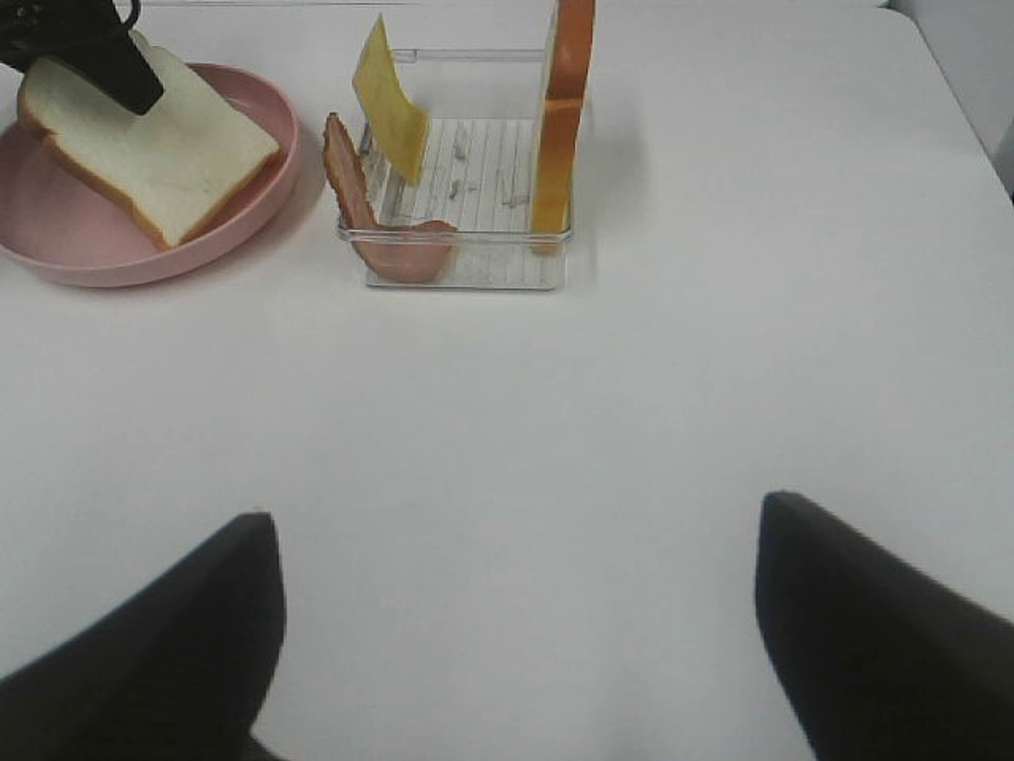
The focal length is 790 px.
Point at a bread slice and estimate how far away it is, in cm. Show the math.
Location: (170, 165)
Endpoints: (90, 184), (189, 69)
Size in the image = sqrt((189 - 90)^2 + (184 - 69)^2) = 152 px
True size: about 10.0 cm
Depth = focal length * true size / size in the image = 790 * 10.0 / 152 = 52.0 cm
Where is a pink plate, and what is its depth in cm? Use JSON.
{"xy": [60, 230], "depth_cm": 50.2}
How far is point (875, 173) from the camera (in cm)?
52.8
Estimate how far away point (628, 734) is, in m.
0.314
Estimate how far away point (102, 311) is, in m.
0.466
